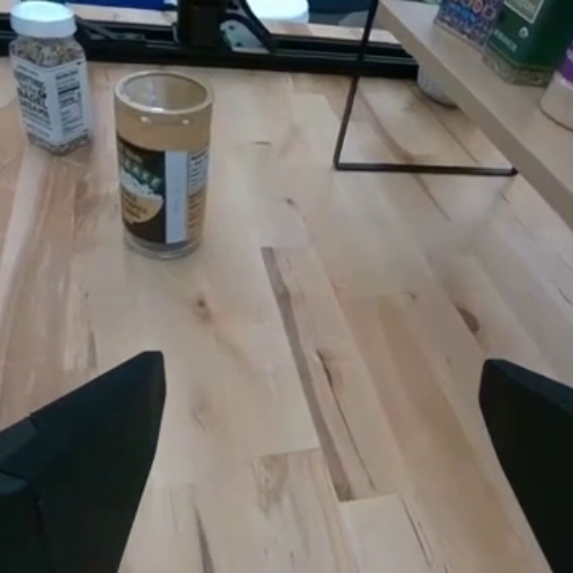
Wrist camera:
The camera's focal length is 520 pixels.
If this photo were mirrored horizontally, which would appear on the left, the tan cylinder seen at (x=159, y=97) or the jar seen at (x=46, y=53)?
the tan cylinder
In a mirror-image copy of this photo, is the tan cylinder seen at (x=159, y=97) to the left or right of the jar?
left
